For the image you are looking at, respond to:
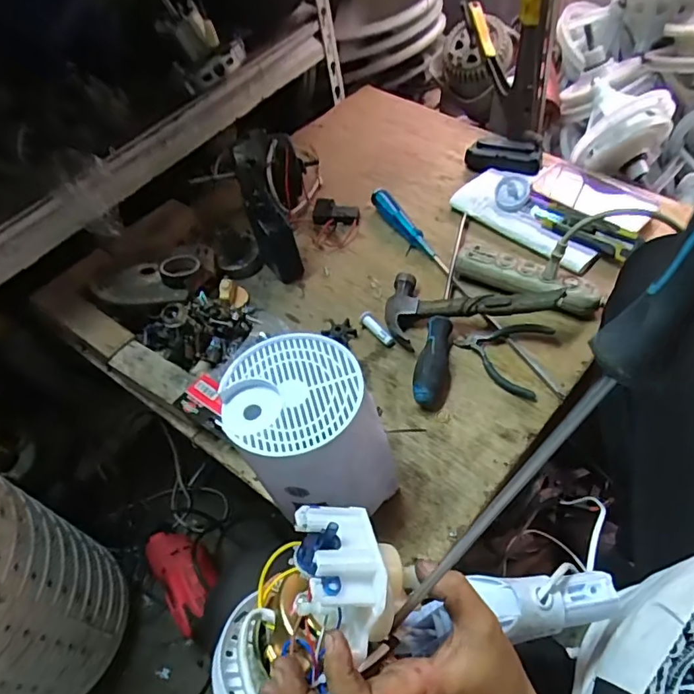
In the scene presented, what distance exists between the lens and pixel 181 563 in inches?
29.97

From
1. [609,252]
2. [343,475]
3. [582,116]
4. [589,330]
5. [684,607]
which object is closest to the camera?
[684,607]

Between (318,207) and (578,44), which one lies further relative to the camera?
(578,44)

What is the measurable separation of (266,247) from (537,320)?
0.345 meters

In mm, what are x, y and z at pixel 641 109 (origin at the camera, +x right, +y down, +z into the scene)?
(406, -315, 723)

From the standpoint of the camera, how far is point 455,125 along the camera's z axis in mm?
898

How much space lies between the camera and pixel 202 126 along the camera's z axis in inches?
32.80

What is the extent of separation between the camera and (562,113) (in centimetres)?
91.0

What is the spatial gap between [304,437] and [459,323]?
30.9 centimetres

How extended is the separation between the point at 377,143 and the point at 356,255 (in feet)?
0.829

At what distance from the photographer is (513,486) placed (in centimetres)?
21.6

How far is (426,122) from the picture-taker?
91.2 centimetres

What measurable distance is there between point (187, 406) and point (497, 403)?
324mm

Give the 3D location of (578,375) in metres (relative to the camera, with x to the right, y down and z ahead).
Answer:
(0.262, 0.033, 0.554)

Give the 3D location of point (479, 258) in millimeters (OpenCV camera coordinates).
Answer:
(167, -102, 643)

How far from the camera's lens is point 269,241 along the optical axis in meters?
0.687

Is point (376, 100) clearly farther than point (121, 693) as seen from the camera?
Yes

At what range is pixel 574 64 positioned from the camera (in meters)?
0.984

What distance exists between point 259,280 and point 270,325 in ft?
0.339

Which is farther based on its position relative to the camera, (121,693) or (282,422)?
(121,693)

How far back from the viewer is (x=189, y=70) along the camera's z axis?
789 mm

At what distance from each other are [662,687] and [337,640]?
159mm

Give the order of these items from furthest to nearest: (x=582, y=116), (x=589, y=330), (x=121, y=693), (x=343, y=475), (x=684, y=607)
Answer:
(x=582, y=116) → (x=121, y=693) → (x=589, y=330) → (x=343, y=475) → (x=684, y=607)
